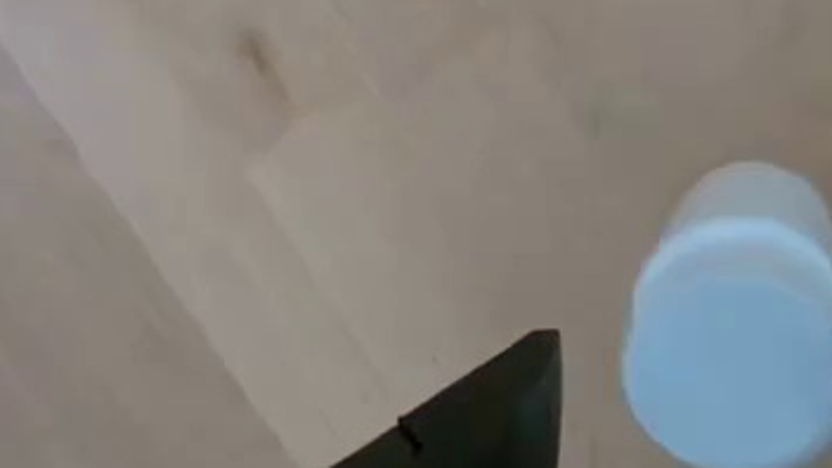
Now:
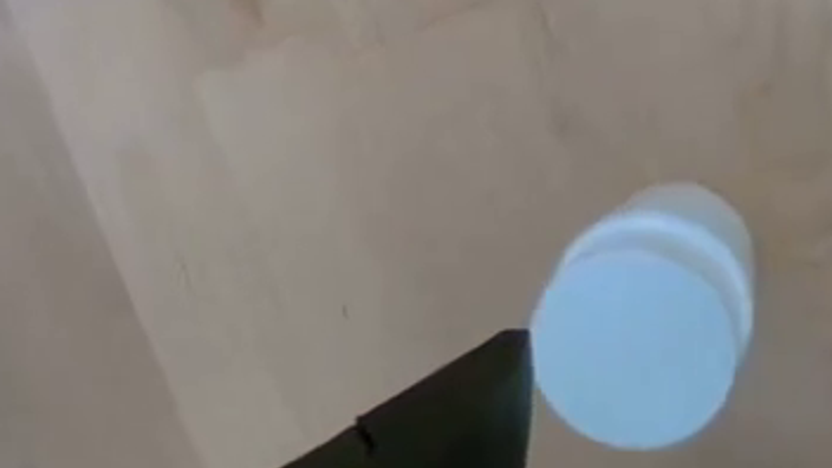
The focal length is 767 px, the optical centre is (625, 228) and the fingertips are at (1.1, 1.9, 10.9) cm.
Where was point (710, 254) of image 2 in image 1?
[785, 245]
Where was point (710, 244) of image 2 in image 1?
[783, 235]
